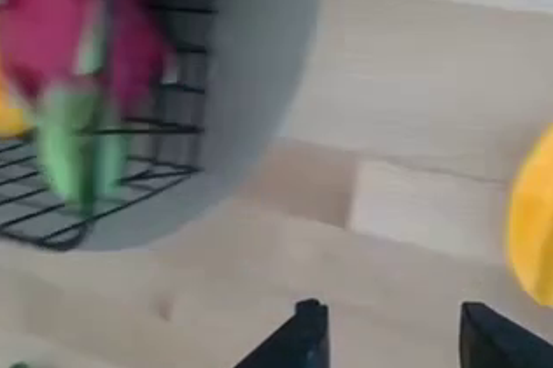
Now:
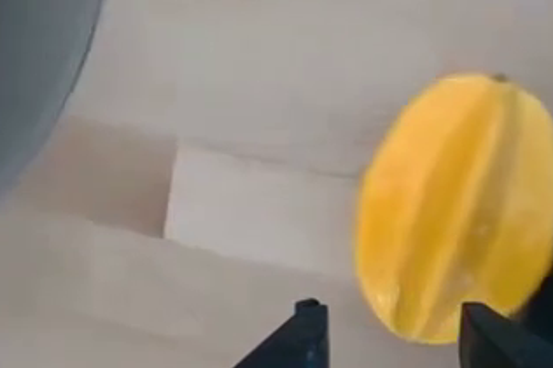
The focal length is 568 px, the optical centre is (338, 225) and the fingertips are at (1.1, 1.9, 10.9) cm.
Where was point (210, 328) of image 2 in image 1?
[383, 299]
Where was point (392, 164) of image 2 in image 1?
[535, 176]
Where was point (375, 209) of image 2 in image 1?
[521, 210]
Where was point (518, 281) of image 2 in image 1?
out of view
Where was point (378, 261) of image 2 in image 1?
[524, 249]
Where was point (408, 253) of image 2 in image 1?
[547, 243]
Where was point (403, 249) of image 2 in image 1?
[543, 240]
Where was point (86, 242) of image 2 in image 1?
[287, 231]
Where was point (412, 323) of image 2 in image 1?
[548, 294]
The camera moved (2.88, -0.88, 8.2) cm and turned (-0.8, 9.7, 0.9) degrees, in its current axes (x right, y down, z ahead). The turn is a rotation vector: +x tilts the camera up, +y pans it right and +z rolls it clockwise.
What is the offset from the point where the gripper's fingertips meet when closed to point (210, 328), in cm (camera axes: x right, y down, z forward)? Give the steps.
In image 1: (383, 299)
Lens distortion: small
Without the rotation = (383, 299) rotated by (0.8, -9.7, -0.9) degrees = (288, 291)
Parallax in x = 288 − 210 = 78 px
Pixels from centre = 288 − 338 = -50 px
Depth = (focal length × move right − pixels from centre × move ahead) ÷ parallax = (568 × 2.88 − (-50) × 8.2) ÷ 78 = (1635.84 − (-410)) ÷ 78 = 2045.84 ÷ 78 = 26.2 cm
Right of the camera = (x − centre x) × depth ÷ focal length = (210 − 338) × 26.2 ÷ 568 = -5.9 cm
Down from the camera = (y − centre y) × depth ÷ focal length = (328 − 225) × 26.2 ÷ 568 = 4.8 cm
From the fingertips = (right, down, depth) − fingertips = (-5.9, 4.8, 26.2) − (1.1, 1.9, 10.9) = (-7.0, 2.9, 15.3) cm
Is that point where the fingertips would close? no
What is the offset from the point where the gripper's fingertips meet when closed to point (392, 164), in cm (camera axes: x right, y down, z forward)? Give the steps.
In image 1: (535, 176)
Lens distortion: small
Without the rotation = (535, 176) rotated by (0.8, -9.7, -0.9) degrees = (432, 168)
Parallax in x = 432 − 392 = 40 px
Pixels from centre = 432 − 338 = 94 px
Depth = (focal length × move right − pixels from centre × move ahead) ÷ parallax = (568 × 2.88 − 94 × 8.2) ÷ 40 = (1635.84 − 770.8) ÷ 40 = 865.04 ÷ 40 = 21.6 cm
Right of the camera = (x − centre x) × depth ÷ focal length = (392 − 338) × 21.6 ÷ 568 = 2.1 cm
Down from the camera = (y − centre y) × depth ÷ focal length = (164 − 225) × 21.6 ÷ 568 = -2.3 cm
From the fingertips = (right, down, depth) − fingertips = (2.1, -2.3, 21.6) − (1.1, 1.9, 10.9) = (1.0, -4.2, 10.7) cm
Is that point where the fingertips would close? no
